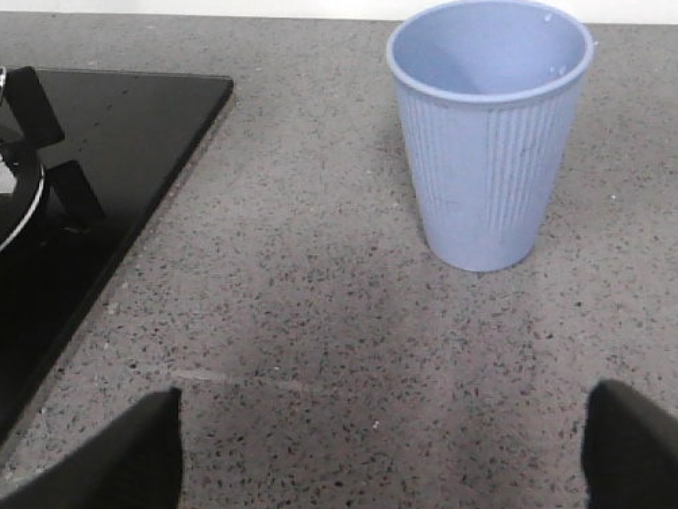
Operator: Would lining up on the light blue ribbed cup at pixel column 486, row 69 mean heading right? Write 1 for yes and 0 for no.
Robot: 1
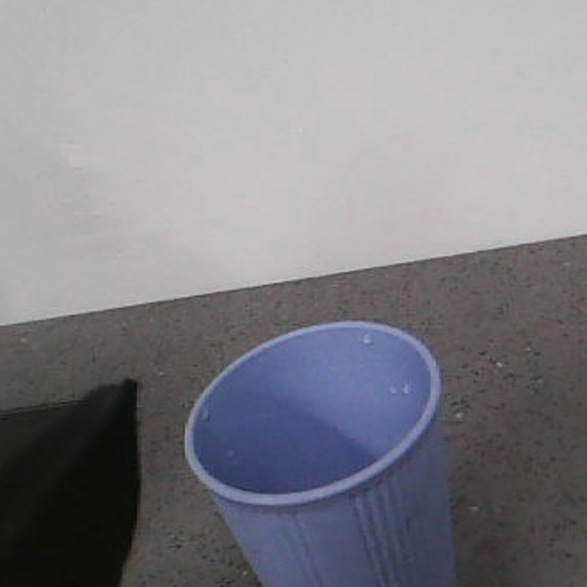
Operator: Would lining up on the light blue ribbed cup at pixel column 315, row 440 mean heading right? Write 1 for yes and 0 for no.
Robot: 0
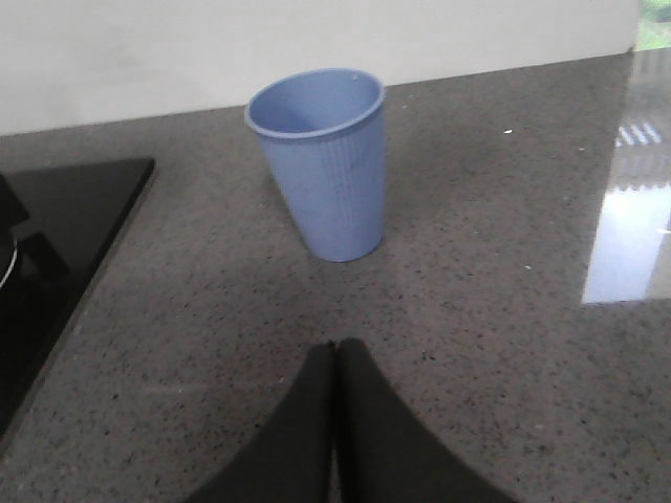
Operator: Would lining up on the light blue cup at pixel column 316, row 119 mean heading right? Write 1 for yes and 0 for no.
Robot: 0
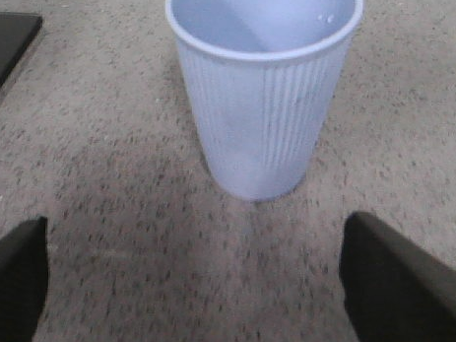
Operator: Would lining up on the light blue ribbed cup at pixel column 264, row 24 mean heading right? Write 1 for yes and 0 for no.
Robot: 1
